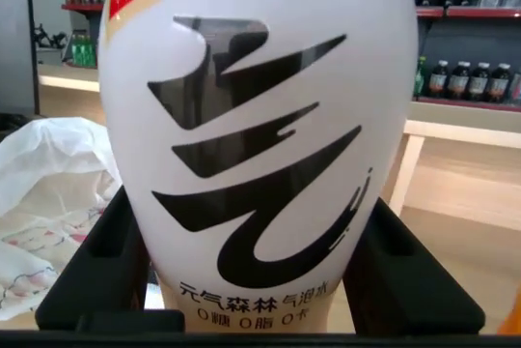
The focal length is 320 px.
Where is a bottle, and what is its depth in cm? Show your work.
Location: (460, 76)
Edge pixels: (454, 98), (463, 62)
Size in pixels = √((463 - 454)² + (98 - 62)²) = 37 px
Actual size ≈ 16.8 cm
Depth = focal length × actual size / size in pixels = 320 × 16.8 / 37 = 145.3 cm
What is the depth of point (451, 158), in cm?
48.7
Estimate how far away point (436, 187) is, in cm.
51.7
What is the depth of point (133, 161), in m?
0.07
